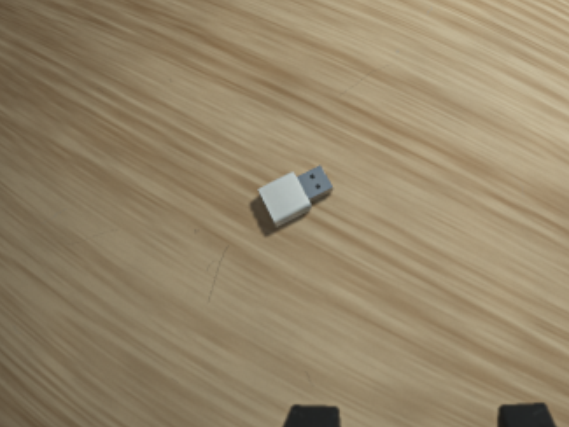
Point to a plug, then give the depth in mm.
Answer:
(295, 195), 217 mm

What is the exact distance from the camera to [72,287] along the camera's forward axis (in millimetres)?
223

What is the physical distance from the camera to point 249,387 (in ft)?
0.651

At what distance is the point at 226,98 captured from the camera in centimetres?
24.7

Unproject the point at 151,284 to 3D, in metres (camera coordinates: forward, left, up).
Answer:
(0.219, 0.059, -0.030)

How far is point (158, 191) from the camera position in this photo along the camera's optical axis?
23.4cm

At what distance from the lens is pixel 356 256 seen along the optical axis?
0.212 m

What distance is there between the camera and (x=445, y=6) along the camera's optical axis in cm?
25.5

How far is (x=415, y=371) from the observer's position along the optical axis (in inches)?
7.56

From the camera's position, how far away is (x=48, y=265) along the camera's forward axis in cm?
22.9

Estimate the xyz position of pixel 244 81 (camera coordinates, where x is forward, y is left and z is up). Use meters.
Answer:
(0.250, 0.022, 0.065)
